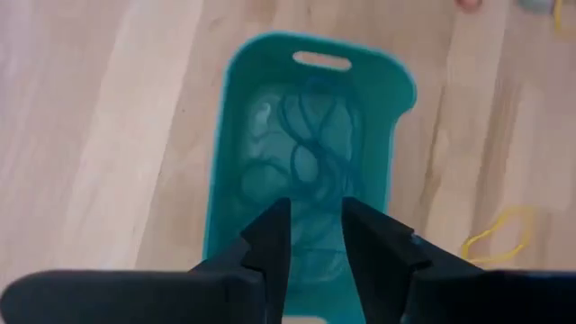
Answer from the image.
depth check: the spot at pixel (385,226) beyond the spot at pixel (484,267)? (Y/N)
N

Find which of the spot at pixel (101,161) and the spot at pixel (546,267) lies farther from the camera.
The spot at pixel (546,267)

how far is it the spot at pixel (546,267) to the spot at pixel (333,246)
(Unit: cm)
19.1cm

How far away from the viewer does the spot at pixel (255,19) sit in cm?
20.3cm

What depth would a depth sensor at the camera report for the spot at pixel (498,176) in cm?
23.7cm

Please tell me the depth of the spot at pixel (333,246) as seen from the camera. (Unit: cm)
20.4cm

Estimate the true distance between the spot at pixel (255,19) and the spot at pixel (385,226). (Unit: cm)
17.9cm

